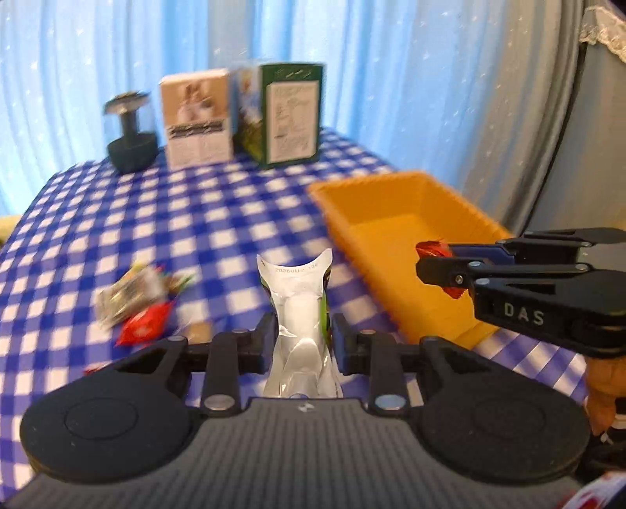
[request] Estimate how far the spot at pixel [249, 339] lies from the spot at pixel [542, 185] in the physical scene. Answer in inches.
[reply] Straight line: 55.3 inches.
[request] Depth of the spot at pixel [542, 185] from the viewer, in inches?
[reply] I'd estimate 37.7 inches.
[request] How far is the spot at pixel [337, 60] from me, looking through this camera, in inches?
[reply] Around 27.8 inches.
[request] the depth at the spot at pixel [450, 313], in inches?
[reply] Somewhere near 12.1 inches.
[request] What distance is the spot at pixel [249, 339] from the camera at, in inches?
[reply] Close to 4.0 inches.
